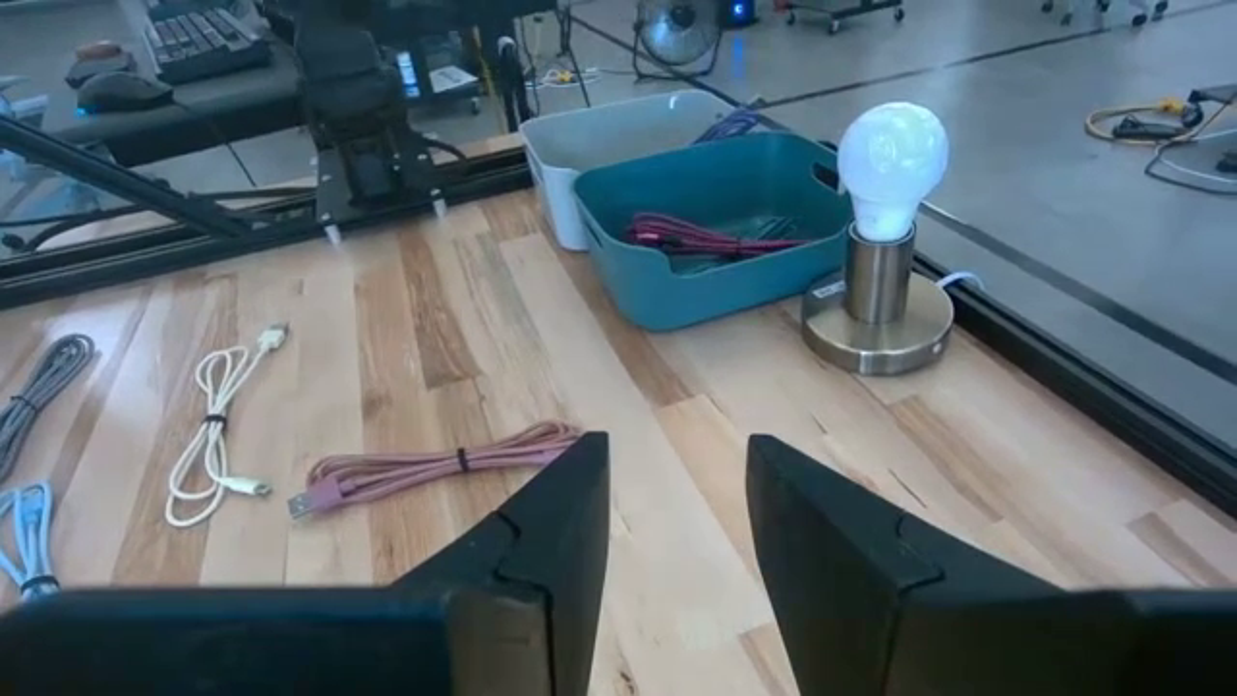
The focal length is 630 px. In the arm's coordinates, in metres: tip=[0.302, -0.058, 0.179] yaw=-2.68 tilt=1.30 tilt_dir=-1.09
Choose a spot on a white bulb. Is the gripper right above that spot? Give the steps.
White bulb: pixel (886, 184)
Spot straight below the gripper: below the image
Error right in the image ≈ 0.131 m
Error up in the image ≈ 0.257 m
Image right, in the arm's axes = (cos(yaw), sin(yaw)) = (cos(-2.68), sin(-2.68)) = (-0.895, -0.445)
Image up, in the arm's axes = (-sin(yaw), cos(yaw)) = (0.445, -0.895)
Move = error right × image right + error up × image up = 0.131 × (-0.895, -0.445) + 0.257 × (0.445, -0.895) = (-0.003, -0.288) m
Goal = tip + move = (0.302, -0.058) + (-0.003, -0.288) = (0.299, -0.346) m
Distance to move = √((-0.003)² + (-0.288)²) = 0.288 m
Lined up (within 0.02 m)? 0.288 ≥ 0.02, so no
